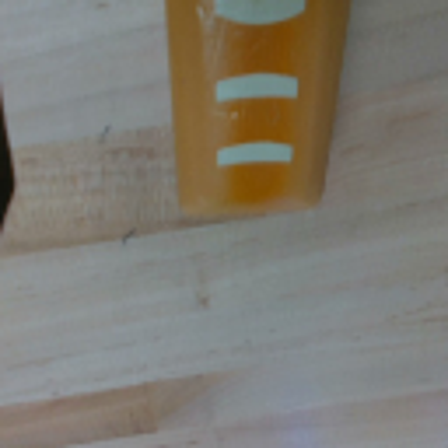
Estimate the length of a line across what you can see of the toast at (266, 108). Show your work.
Actual size ≈ 4.6 cm
Edge pixels: (173, 108), (334, 108)
Size in pixels = 334 - 173 = 161 px
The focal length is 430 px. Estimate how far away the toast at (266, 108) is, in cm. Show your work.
Distance from the camera = focal length × actual size / size in pixels = 430 × 4.6 / 161 = 12.3 cm
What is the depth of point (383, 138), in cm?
15.0
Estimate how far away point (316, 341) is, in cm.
20.4
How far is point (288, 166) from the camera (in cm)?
12.4
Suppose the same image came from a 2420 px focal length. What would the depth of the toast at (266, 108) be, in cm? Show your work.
Distance from the camera = focal length × actual size / size in pixels = 2420 × 4.6 / 161 = 69.1 cm
